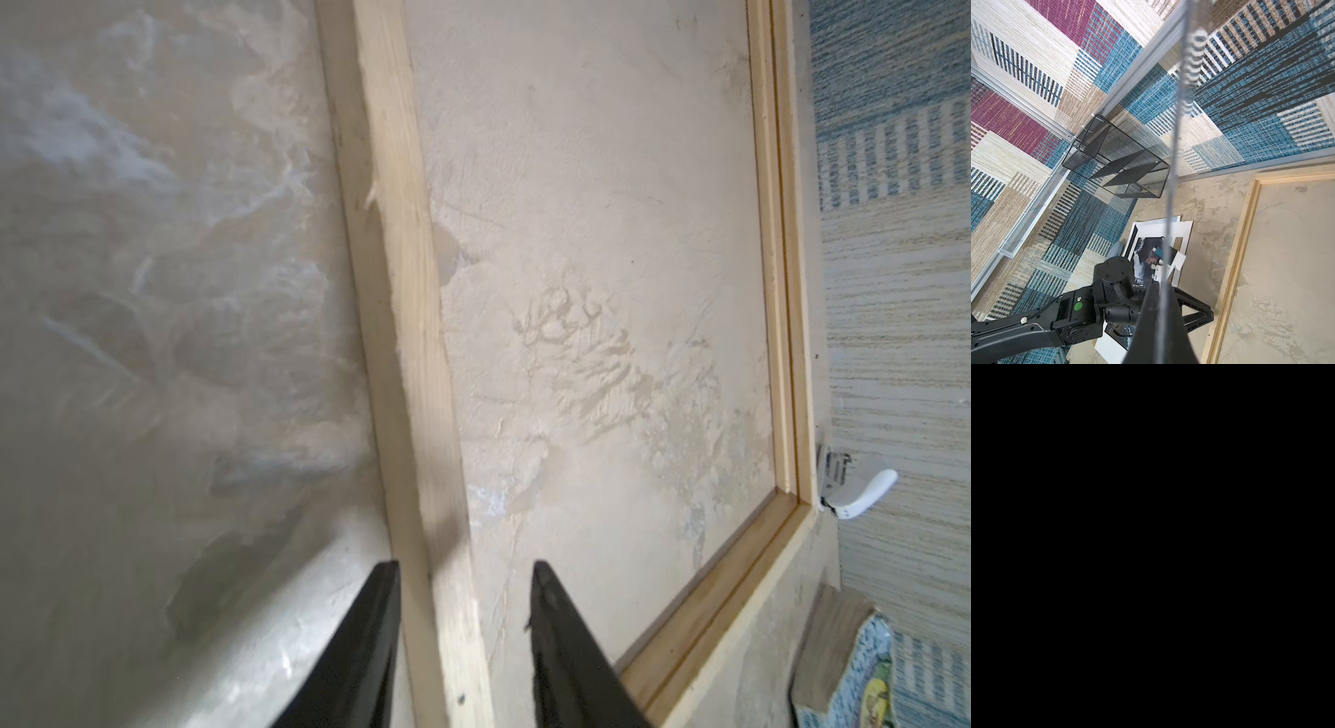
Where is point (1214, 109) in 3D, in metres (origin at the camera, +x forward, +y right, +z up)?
(0.493, 0.151, 0.167)

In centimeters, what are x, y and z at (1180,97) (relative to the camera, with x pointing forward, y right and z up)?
(48.1, 6.7, 18.8)

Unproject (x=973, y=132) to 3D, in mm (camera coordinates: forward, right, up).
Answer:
(785, -671, 174)

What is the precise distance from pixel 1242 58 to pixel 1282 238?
0.330 m

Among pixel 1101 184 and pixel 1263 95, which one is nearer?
pixel 1263 95

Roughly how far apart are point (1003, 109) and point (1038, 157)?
0.218 metres

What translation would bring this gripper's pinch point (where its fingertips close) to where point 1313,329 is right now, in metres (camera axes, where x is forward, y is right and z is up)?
(0.199, 0.235, -0.154)

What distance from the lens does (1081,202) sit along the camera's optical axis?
97.0cm

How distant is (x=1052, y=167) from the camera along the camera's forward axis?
91.9 cm

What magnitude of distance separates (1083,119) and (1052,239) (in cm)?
49.6

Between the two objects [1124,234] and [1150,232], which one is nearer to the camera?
[1150,232]

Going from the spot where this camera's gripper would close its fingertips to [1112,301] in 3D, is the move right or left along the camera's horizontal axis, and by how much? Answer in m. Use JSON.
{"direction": "left", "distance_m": 0.072}

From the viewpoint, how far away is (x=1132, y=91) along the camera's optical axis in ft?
1.849

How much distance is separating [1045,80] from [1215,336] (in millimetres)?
810

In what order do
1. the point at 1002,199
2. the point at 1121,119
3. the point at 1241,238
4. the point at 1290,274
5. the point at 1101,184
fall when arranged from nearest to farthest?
the point at 1290,274 → the point at 1241,238 → the point at 1121,119 → the point at 1002,199 → the point at 1101,184

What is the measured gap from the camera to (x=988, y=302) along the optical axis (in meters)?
0.763

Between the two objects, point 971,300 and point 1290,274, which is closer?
point 1290,274

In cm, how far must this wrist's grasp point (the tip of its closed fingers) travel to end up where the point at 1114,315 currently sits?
33.5

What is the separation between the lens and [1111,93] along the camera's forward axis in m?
0.500

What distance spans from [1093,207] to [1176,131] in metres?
0.593

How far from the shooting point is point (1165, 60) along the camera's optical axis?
0.438 m

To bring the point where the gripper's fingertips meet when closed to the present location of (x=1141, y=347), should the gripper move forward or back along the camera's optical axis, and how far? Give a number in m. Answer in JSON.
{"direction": "back", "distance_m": 0.034}

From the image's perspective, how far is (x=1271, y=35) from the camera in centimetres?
32.1

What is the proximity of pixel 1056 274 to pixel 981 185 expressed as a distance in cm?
43.7

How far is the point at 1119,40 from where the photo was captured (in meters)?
0.439

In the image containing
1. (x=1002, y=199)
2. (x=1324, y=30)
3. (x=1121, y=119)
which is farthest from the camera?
(x=1002, y=199)

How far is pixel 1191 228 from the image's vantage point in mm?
611
